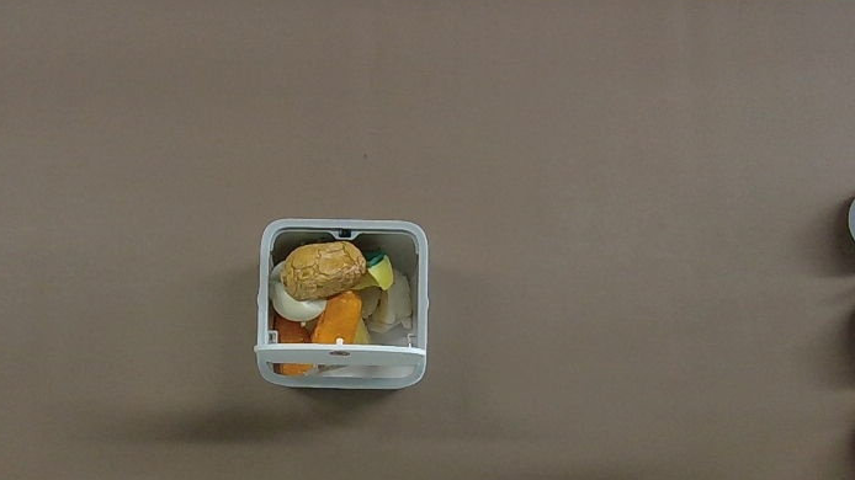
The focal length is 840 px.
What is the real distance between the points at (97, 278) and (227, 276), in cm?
13.7
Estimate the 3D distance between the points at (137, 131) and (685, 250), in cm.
59.7
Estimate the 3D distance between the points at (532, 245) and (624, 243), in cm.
9.6
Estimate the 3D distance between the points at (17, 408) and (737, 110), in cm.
82.4
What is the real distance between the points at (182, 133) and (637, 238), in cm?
49.7
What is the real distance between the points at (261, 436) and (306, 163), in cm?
29.2
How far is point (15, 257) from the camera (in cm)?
88.3
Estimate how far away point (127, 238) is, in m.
0.889
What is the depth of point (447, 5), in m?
0.930
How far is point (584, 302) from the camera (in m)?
0.888
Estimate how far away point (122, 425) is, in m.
0.858
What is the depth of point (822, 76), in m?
0.925
